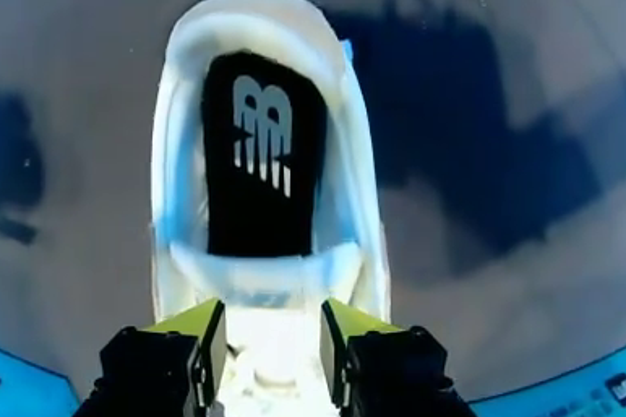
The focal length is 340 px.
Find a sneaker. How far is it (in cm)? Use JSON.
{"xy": [265, 195], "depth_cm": 16.7}
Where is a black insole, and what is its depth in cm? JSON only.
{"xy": [265, 114], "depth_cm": 16.1}
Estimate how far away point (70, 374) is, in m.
0.28
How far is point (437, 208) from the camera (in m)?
0.21
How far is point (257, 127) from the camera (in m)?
0.16
